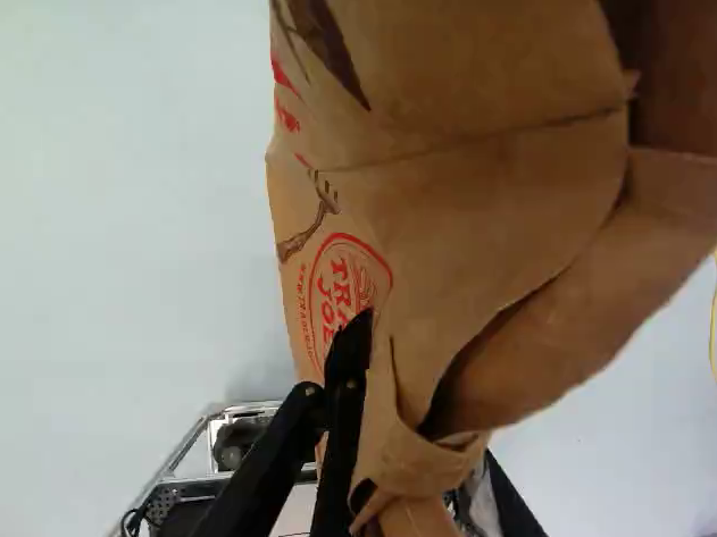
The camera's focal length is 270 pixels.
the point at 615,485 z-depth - 89 centimetres.
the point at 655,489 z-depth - 91 centimetres.
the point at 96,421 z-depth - 73 centimetres.
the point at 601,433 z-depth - 88 centimetres.
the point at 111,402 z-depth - 74 centimetres.
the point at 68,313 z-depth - 72 centimetres.
